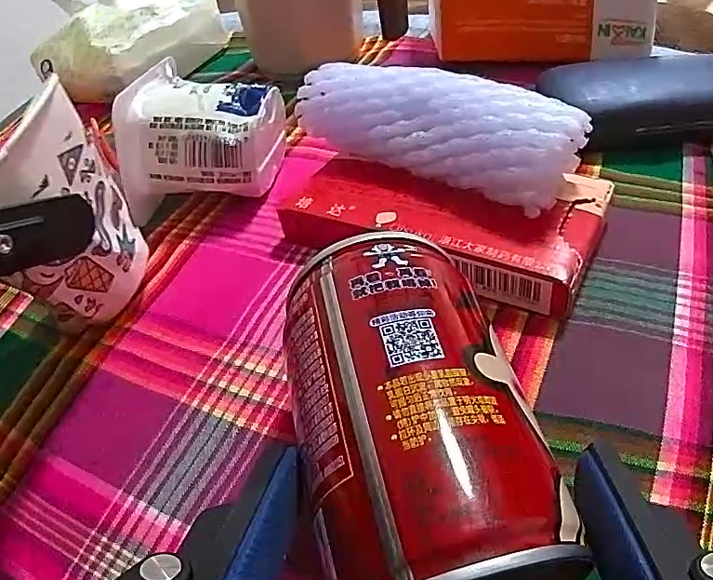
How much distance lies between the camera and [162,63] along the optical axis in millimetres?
233

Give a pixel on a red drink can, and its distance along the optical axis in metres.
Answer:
[419,424], 0.096 metres

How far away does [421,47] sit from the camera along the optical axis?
1.102 ft

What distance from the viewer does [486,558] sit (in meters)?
0.078

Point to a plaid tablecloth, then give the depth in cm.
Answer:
[679, 293], 16.6 cm

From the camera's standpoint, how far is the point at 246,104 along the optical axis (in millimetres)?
216

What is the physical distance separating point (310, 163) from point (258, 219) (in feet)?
0.137

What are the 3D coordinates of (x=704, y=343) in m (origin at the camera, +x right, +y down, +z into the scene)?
(0.105, 0.016, 0.150)

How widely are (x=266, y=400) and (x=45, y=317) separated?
114 mm

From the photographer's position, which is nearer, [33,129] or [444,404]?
[444,404]

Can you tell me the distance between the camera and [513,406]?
101 millimetres

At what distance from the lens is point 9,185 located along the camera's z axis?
14.2cm

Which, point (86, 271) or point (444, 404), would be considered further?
point (86, 271)

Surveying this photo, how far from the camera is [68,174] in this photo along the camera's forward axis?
0.163 metres

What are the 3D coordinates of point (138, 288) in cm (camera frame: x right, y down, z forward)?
(-8.2, -0.1, 20.3)

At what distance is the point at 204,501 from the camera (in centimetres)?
14.5

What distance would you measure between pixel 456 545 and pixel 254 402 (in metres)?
0.098

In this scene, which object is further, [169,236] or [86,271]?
[169,236]

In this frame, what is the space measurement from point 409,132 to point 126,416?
0.439ft
